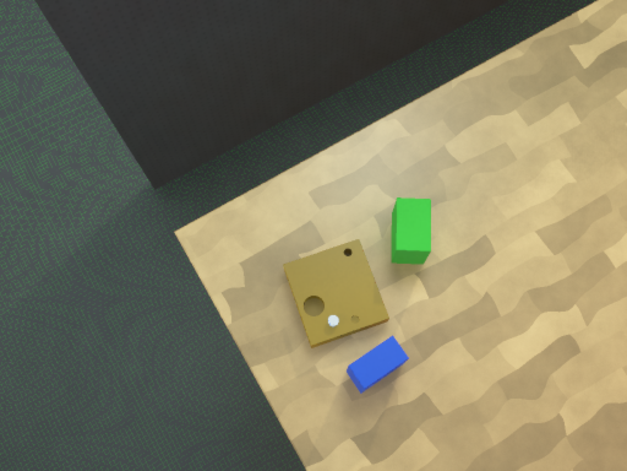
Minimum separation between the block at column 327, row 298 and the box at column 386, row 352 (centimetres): 2.5 cm
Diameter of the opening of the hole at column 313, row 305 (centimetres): 2.6 cm
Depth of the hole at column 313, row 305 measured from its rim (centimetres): 1.4 cm
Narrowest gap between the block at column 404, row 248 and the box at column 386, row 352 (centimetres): 10.3 cm
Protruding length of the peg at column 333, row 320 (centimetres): 0.7 cm
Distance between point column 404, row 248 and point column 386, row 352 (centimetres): 12.7 cm
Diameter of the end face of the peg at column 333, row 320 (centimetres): 1.3 cm
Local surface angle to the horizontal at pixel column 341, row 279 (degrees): 0 degrees
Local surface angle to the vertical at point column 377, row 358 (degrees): 90 degrees
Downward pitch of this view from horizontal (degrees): 73 degrees
